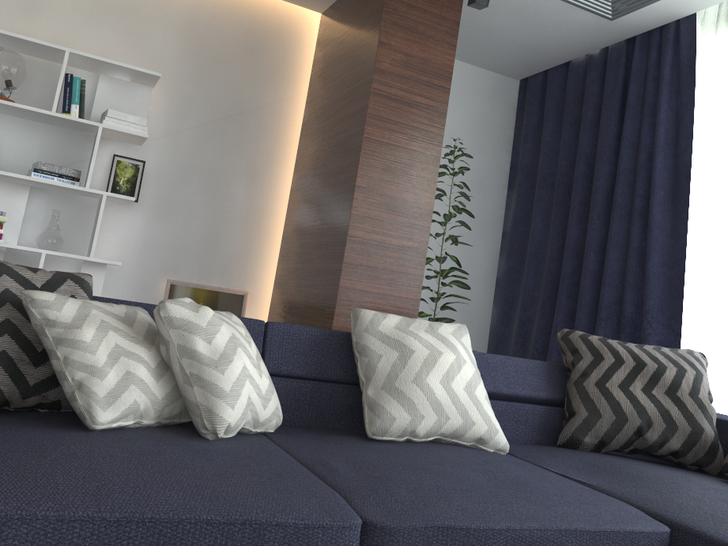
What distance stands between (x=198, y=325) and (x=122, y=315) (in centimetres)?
21

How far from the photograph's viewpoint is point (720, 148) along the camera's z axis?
3586mm

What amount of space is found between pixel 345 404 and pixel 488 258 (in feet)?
9.48

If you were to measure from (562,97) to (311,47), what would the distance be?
174 centimetres

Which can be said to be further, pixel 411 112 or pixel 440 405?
pixel 411 112

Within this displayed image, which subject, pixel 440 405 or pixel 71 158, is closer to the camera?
pixel 440 405

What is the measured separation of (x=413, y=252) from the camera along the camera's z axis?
3.56m

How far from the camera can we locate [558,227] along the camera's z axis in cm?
448

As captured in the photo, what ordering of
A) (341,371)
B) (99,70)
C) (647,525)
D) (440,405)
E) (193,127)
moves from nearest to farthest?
(647,525) → (440,405) → (341,371) → (99,70) → (193,127)

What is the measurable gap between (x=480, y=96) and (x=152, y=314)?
3.50 meters

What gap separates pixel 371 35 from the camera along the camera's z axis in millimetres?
3565

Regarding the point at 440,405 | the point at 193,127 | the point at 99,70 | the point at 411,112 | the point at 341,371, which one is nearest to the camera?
the point at 440,405

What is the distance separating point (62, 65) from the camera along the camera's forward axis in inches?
143

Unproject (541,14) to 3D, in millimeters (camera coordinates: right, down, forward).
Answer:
(1045, -1515, 3965)

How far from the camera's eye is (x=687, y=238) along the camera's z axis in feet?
11.7

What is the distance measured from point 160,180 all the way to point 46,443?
2.91m

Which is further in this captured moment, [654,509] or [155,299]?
[155,299]

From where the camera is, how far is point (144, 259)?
4.14m

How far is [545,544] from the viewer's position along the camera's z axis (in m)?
1.56

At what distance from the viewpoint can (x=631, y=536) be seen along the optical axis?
166 centimetres

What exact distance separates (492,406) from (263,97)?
2.69 meters

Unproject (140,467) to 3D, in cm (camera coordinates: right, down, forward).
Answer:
(-44, 38, 141)

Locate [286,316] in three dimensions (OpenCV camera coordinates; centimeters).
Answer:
(-44, 24, 402)
